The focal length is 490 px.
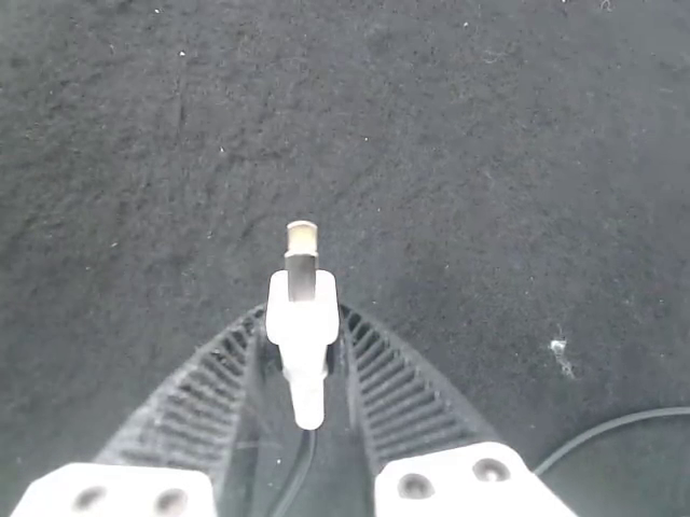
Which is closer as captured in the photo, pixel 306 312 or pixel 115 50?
pixel 306 312

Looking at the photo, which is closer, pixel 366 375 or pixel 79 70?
pixel 366 375

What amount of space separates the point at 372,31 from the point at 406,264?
0.101 metres

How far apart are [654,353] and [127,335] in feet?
0.643

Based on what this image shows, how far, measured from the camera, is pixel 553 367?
0.182m

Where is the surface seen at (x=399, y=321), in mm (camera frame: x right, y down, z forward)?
(23, 26, 183)

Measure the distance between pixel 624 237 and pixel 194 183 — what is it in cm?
17.1

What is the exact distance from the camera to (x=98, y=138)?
0.633ft

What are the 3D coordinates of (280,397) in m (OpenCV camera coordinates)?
(-0.021, 0.053, 0.176)

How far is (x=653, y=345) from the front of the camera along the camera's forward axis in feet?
0.610

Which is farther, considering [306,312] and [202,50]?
[202,50]

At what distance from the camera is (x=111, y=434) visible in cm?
17.1

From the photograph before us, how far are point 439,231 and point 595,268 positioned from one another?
0.204 feet

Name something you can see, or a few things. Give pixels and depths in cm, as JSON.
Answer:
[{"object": "white two-prong plug", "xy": [304, 372], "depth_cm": 11.8}]

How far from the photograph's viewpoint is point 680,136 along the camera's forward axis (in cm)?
20.5

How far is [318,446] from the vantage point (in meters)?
0.174

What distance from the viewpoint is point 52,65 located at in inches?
7.80

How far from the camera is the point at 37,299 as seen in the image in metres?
0.179
